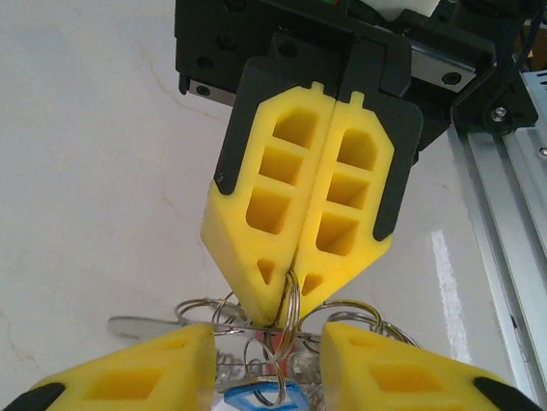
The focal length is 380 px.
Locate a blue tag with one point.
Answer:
[261, 397]

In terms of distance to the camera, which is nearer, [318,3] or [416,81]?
[318,3]

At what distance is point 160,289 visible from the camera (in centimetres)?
30.5

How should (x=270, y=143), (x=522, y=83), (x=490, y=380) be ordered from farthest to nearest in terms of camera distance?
(x=522, y=83)
(x=270, y=143)
(x=490, y=380)

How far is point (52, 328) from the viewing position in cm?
29.6

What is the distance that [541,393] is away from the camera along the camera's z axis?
24.9 cm

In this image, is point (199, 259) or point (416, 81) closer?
point (416, 81)

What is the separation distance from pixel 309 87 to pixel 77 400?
0.087m

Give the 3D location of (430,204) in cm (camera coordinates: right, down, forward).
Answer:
(13.1, -0.1, 32.1)

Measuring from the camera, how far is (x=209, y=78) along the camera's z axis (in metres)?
0.135

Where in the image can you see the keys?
(259, 375)

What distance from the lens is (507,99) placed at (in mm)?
345

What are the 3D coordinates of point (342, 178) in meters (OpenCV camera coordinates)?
(0.018, -0.007, 0.101)

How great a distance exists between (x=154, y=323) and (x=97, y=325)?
0.047m

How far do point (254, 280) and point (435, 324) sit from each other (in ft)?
0.739

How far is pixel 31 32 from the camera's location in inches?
19.72

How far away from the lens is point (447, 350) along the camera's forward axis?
0.869 ft

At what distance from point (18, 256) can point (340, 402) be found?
35.6cm

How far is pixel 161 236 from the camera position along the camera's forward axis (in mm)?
328
